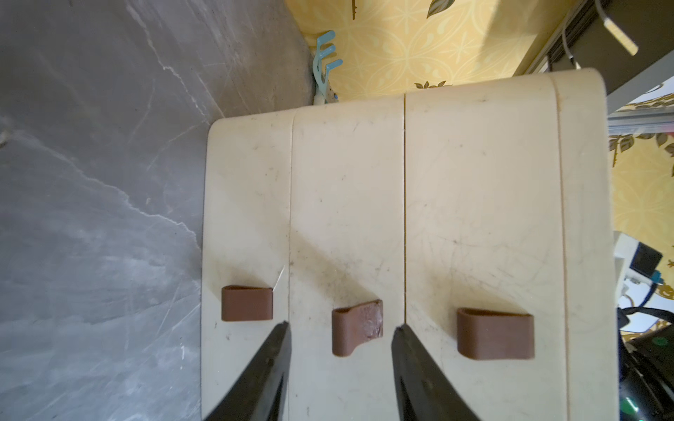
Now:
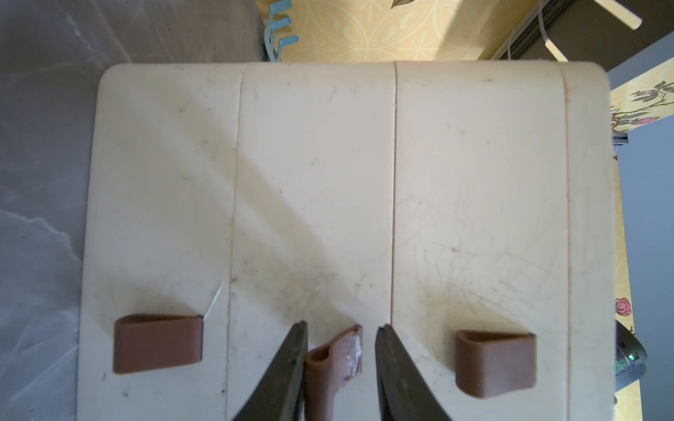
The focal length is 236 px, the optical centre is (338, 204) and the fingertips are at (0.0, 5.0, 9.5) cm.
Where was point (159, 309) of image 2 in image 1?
[245, 282]
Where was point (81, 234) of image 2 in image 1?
[201, 232]
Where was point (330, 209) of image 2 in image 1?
[354, 213]
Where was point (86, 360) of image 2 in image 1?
[205, 313]
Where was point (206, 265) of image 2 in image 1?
[273, 253]
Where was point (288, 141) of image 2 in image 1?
[323, 164]
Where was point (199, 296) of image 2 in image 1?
[270, 275]
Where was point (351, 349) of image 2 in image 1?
[372, 316]
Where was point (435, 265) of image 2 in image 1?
[440, 254]
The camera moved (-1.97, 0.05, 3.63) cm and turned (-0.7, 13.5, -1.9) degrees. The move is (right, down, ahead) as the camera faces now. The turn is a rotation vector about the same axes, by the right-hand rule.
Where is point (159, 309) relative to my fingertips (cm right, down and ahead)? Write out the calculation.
In image 1: (245, 282)
Lens distortion: small
Corrected for the turn = (245, 282) rotated by (0.7, -13.5, 1.9) degrees = (170, 285)
Disparity in y = 285 - 309 = -24 px
Pixels from centre = 285 - 204 = 81 px
Depth = (focal length * move down - pixels from centre * move ahead) / disparity = (236 * 0.05 - 81 * 3.63) / (-24) = (11.8 - 294.03) / (-24) = -282.23 / (-24) = 11.8 cm
Right of the camera: about -9.0 cm
Down from the camera: about 5.0 cm
From the fingertips = (right, down, depth) - fingertips = (-9.0, 5.0, 11.8) - (0.0, 5.0, 9.5) = (-9.0, 0.0, 2.3) cm
Would closing now pinch that exact spot? no
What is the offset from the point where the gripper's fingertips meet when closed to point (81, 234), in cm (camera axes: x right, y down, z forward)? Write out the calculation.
In image 1: (201, 232)
Lens distortion: small
Corrected for the turn = (201, 232) rotated by (0.7, -13.5, 1.9) degrees = (112, 228)
Disparity in x = 112 - 81 = 31 px
Pixels from centre = 112 - 338 = -226 px
Depth = (focal length * move right - pixels from centre * move ahead) / disparity = (236 * (-1.97) - (-226) * 3.63) / 31 = (-464.92 - (-820.38)) / 31 = 355.46 / 31 = 11.5 cm
Right of the camera = (x - centre x) * depth / focal length = (81 - 338) * 11.5 / 236 = -12.5 cm
Down from the camera = (y - centre y) * depth / focal length = (234 - 204) * 11.5 / 236 = 1.5 cm
From the fingertips = (right, down, depth) - fingertips = (-12.5, 1.5, 11.5) - (0.0, 5.0, 9.5) = (-12.5, -3.5, 2.0) cm
Would closing now pinch that exact spot? no
